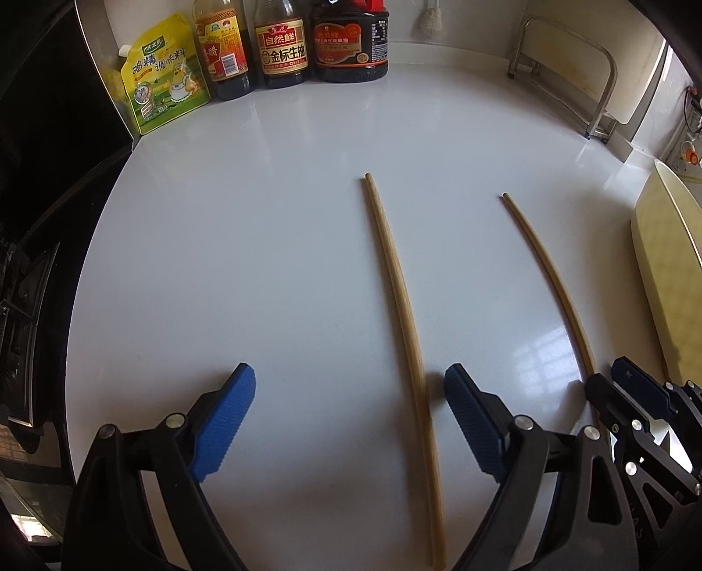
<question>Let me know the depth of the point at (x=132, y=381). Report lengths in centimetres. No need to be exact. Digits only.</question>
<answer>12</answer>
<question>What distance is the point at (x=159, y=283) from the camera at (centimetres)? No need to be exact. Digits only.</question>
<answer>15</answer>
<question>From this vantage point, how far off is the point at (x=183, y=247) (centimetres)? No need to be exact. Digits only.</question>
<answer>16</answer>
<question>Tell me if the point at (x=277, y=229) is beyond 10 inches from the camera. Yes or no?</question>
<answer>no</answer>
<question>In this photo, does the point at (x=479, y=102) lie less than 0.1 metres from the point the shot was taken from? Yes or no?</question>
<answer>no</answer>
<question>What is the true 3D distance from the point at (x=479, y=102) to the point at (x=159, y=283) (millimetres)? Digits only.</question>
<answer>391</answer>
